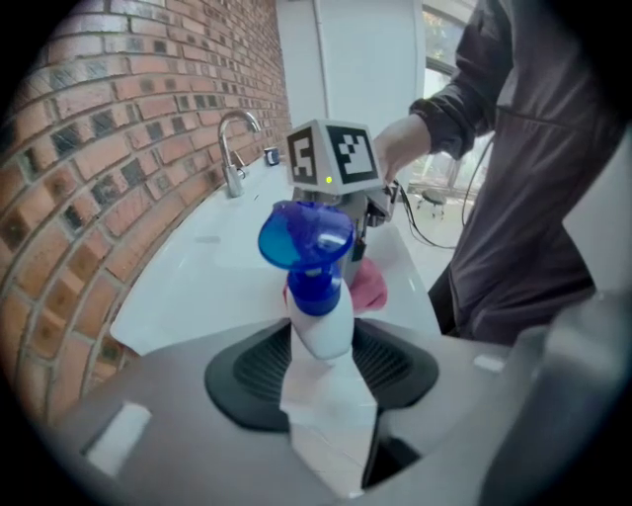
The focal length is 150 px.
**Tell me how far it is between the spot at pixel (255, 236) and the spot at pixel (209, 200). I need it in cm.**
24.1 centimetres

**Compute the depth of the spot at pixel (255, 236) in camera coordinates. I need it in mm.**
326 millimetres

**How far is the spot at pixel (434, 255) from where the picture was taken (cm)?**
131.3 centimetres

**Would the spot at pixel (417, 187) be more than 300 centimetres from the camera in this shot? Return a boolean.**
false

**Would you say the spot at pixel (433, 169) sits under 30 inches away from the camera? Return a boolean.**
false

